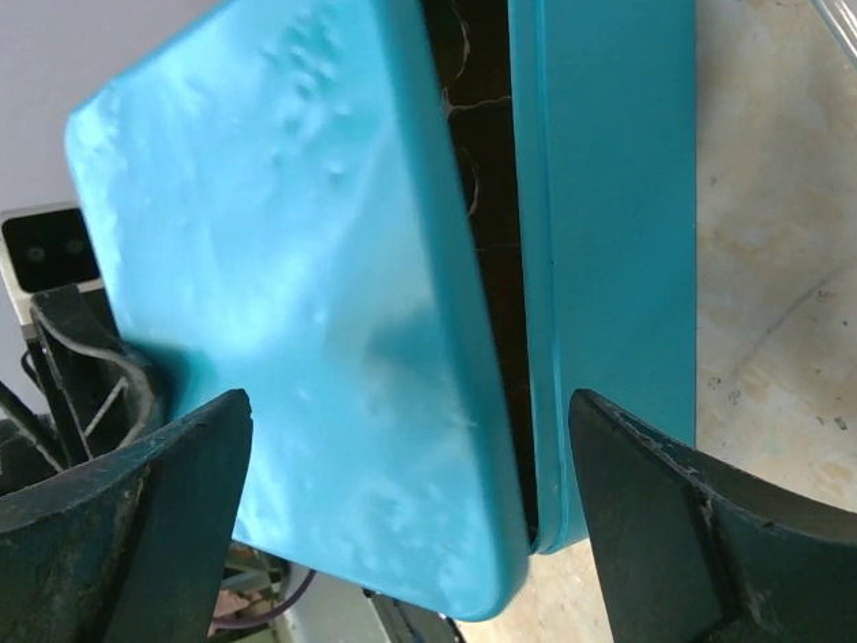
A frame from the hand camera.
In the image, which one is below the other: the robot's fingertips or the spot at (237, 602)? The spot at (237, 602)
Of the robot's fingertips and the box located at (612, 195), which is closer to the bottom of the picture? The robot's fingertips
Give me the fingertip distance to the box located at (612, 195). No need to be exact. Approximately 7 cm
